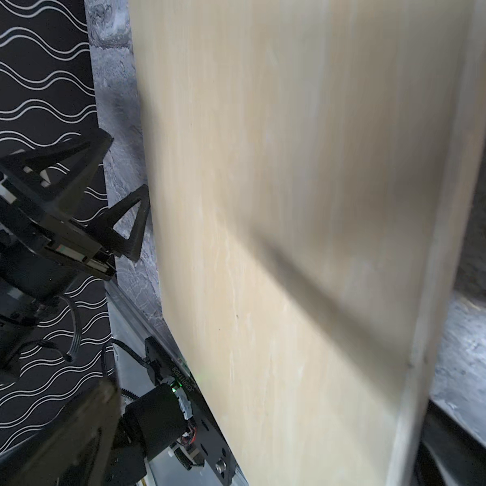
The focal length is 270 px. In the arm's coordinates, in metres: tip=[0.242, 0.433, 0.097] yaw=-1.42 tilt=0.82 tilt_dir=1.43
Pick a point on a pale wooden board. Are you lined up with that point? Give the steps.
Pale wooden board: at (316, 110)
Spot straight below the gripper: (303, 355)
Error right in the picture ≈ 0.005 m
Error up in the picture ≈ 0.087 m
Picture right, in the arm's axes = (cos(yaw), sin(yaw)) = (cos(-1.42), sin(-1.42)) = (0.150, -0.989)
Picture up, in the arm's axes = (-sin(yaw), cos(yaw)) = (0.989, 0.150)
Move = error right × picture right + error up × picture up = 0.005 × (0.150, -0.989) + 0.087 × (0.989, 0.150) = (0.087, 0.008) m
Target = tip + move = (0.242, 0.433) + (0.087, 0.008) = (0.329, 0.441) m
Distance to move = √(0.087² + 0.008²) = 0.087 m
Lined up (within 0.02 m)? 0.087 ≥ 0.02, so no
